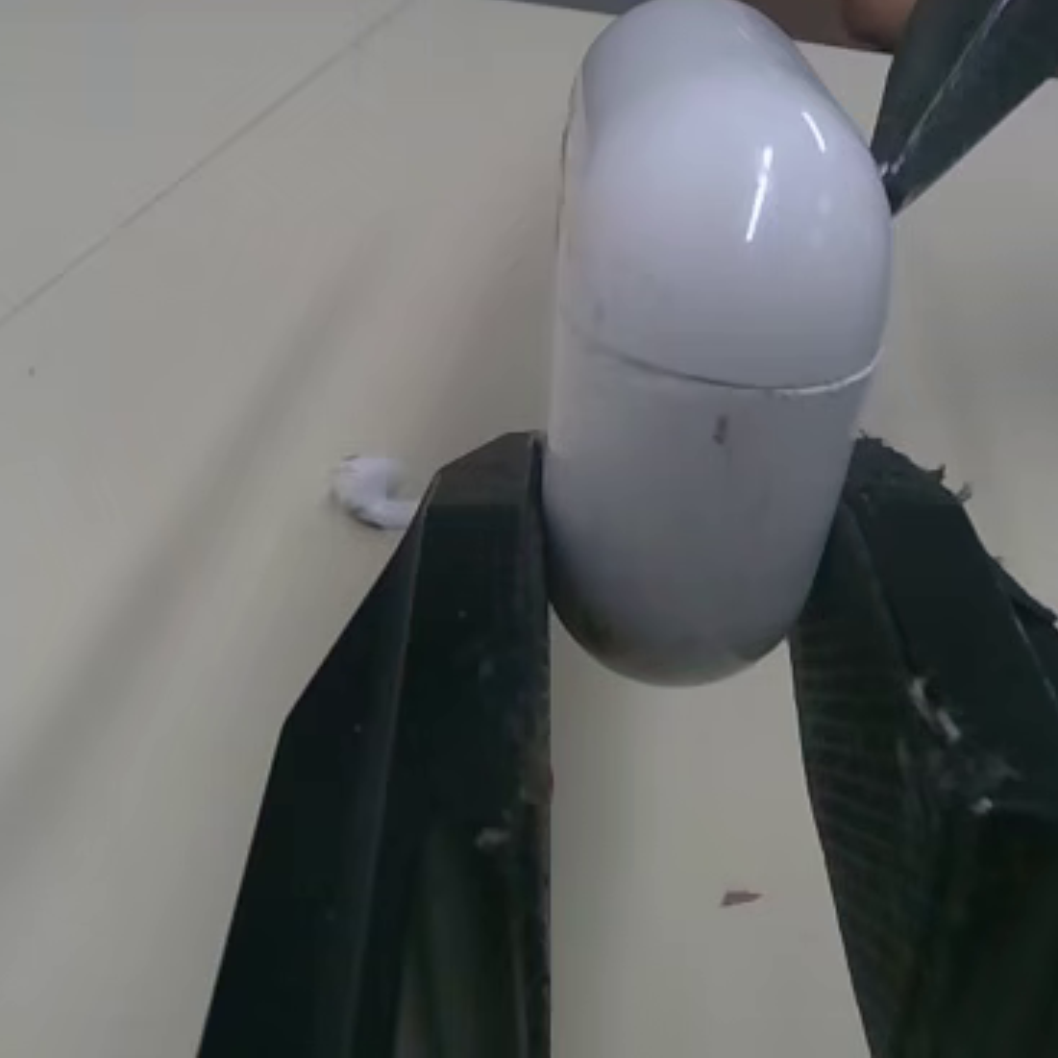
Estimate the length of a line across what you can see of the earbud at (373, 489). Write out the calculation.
True size ≈ 1.8 cm
Edges: (373, 456), (373, 529)
Apparent size = 529 - 456 = 73 px
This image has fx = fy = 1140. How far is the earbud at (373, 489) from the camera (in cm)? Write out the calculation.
Distance from the camera = focal length * true size / apparent size = 1140 * 1.8 / 73 = 28.1 cm
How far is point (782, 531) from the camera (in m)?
0.072
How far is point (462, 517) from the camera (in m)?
0.075
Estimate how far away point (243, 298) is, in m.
0.344
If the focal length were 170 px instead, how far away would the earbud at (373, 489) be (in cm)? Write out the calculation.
Distance from the camera = focal length * true size / apparent size = 170 * 1.8 / 73 = 4.2 cm
